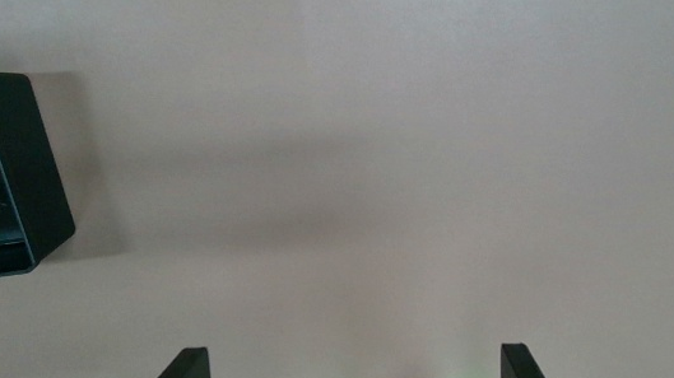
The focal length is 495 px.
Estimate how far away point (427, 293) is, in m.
0.704
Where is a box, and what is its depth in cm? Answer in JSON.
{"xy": [17, 174], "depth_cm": 55.0}
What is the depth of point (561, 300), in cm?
70.9
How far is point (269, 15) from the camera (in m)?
0.609
